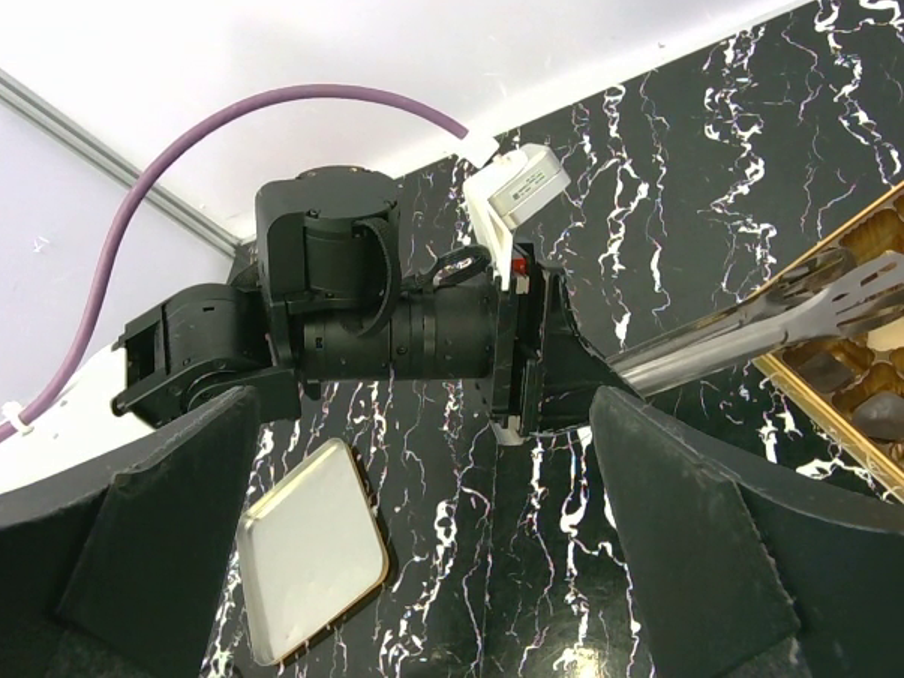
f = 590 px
[request] how much left or right till im lined up with the gold compartmented box near (x=829, y=377)
[reply] right: 28.1 cm
[request] In the approach direction, what's the distance between the fingertips and the gold compartmented box near (x=829, y=377)?
[reply] about 15.1 cm
